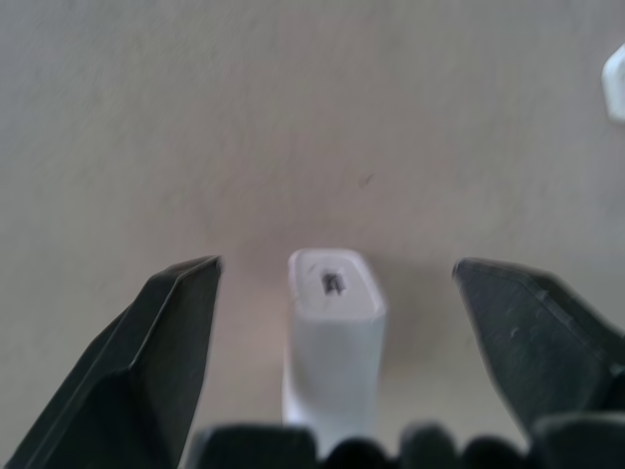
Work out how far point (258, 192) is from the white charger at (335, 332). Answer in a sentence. The white charger at (335, 332) lies at a distance from point (258, 192) of about 5.3cm.
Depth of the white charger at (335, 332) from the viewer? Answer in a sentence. The camera is separated from the white charger at (335, 332) by 8.7cm.
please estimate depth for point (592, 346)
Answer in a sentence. The distance between the lens and point (592, 346) is 6.2cm.
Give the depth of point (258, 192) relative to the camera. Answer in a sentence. In camera coordinates, point (258, 192) has a depth of 12.0cm.
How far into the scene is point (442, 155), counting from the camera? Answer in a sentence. The depth of point (442, 155) is 12.5cm.
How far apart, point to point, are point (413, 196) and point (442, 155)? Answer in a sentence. From point (413, 196) to point (442, 155) it is 1.6cm.
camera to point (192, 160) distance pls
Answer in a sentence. Measured from the camera, point (192, 160) is 11.4cm away.
